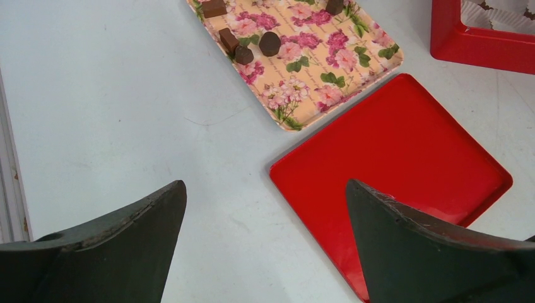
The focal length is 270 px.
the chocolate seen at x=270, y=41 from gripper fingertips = 29.3 cm
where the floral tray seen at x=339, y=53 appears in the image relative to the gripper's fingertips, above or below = above
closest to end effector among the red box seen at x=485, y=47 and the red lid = the red lid
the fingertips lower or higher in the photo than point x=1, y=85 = lower
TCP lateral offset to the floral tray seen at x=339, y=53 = right: 10.7 cm
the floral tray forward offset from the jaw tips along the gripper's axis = 28.6 cm
